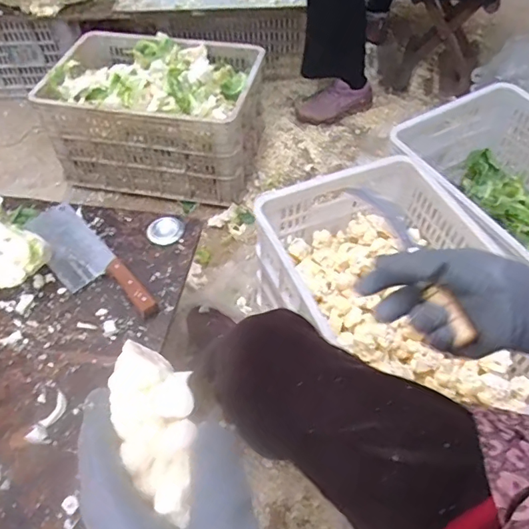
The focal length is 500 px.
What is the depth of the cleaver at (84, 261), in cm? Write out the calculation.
Edges: (47, 208), (147, 318)
True span ≈ 24.9 cm
Apparent span = √((147 - 47)² + (318 - 208)²) = 149 px
Depth = focal length · true span / apparent span = 500 · 24.9 / 149 = 83.6 cm
